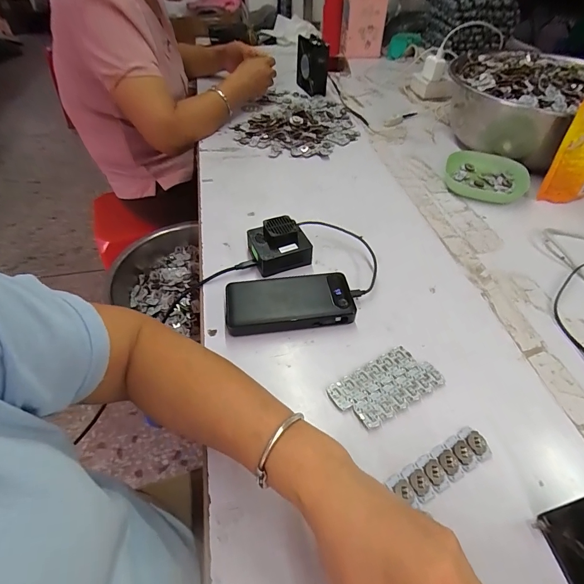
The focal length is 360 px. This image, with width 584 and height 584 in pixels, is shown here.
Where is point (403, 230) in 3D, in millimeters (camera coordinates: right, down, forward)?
(184, -100, 586)

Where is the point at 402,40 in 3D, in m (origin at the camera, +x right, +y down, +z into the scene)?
(0.410, -0.930, 1.320)

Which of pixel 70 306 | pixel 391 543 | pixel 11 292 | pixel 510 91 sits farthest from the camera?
pixel 510 91

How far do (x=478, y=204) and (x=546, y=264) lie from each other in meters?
0.17

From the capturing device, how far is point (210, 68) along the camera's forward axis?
1023 millimetres

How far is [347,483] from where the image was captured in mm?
228

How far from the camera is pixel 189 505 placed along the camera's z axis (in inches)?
18.27

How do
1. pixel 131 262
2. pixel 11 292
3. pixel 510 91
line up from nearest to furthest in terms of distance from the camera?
pixel 11 292
pixel 510 91
pixel 131 262

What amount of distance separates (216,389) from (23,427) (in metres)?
0.12

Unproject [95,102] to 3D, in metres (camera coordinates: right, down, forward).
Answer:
(-0.408, -0.395, 0.741)

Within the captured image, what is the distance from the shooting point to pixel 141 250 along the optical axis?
90.9 cm

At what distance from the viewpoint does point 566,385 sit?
15.64 inches

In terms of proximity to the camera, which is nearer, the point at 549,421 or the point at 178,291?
the point at 549,421

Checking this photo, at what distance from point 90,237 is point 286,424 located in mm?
1720

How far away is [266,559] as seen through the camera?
28.8 centimetres

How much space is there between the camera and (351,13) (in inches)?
48.95

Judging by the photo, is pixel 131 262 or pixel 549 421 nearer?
pixel 549 421

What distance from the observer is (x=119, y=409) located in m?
1.15

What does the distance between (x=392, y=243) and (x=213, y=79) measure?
830 millimetres

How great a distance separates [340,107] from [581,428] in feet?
2.82

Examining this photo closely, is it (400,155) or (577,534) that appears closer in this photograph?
(577,534)

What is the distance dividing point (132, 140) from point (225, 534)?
83.4 centimetres

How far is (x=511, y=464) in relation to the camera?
338 millimetres
